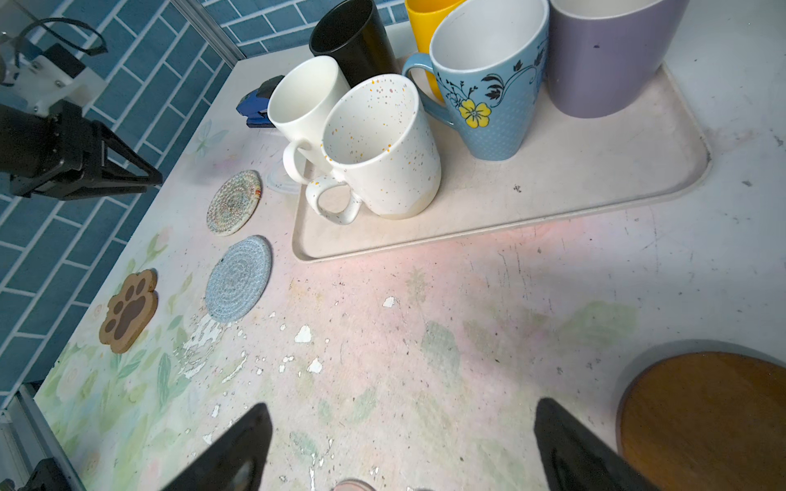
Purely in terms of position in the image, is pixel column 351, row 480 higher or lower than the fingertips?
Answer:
Pixel column 351, row 480 is lower in the image.
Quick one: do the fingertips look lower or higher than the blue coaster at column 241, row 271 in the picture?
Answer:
The fingertips are lower in the picture.
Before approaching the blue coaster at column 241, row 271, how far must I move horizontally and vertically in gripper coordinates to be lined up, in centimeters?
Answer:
Shift 20 centimeters left and 9 centimeters down.
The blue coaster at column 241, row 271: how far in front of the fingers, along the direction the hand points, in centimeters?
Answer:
Something like 25 centimeters.
